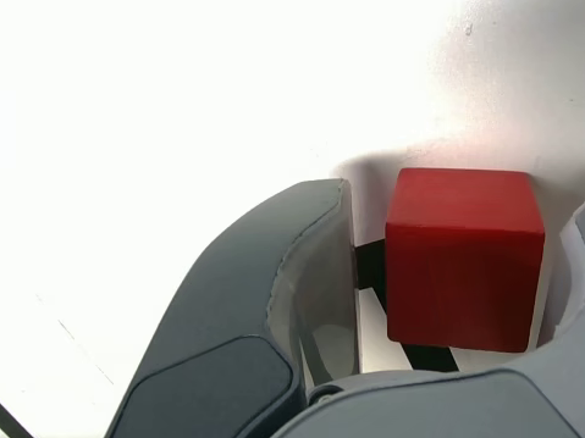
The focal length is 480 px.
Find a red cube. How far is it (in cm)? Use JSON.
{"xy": [464, 264], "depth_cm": 12.2}
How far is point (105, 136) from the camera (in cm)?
17.6
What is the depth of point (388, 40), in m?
0.139
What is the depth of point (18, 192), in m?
0.199
